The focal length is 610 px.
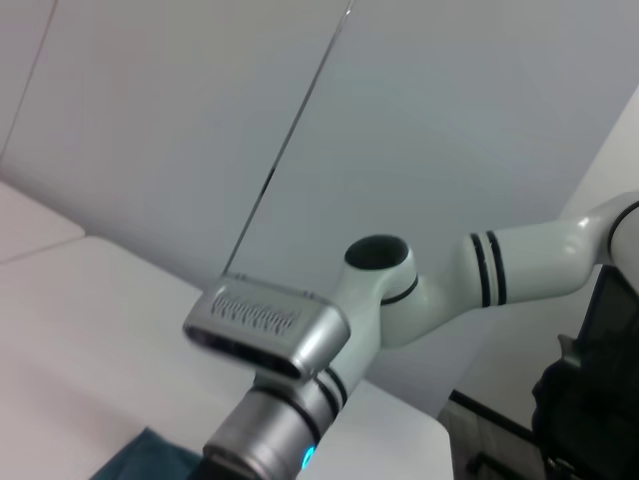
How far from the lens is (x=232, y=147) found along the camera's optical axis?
34.86 inches

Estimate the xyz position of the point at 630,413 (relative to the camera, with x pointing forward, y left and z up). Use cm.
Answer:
(222.5, -115.1, -61.3)

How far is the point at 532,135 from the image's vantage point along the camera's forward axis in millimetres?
815

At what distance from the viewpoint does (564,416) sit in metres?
2.075

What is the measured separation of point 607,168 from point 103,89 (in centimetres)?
201.7

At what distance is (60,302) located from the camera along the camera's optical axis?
2.279 feet

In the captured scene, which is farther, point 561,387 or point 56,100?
point 561,387

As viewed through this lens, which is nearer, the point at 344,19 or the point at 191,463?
the point at 191,463

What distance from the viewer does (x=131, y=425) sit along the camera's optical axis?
21.83 inches

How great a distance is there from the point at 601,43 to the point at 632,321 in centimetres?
169.3

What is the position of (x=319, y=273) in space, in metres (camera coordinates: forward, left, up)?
(0.900, -0.010, -0.043)

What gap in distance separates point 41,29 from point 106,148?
0.193 metres

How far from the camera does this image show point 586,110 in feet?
2.622

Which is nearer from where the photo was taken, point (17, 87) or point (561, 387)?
point (17, 87)

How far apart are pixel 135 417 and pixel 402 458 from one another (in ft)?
1.084

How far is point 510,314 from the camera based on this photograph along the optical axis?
2.828 meters

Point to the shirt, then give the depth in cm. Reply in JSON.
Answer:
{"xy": [150, 455], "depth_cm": 49.8}

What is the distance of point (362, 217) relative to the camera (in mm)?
874
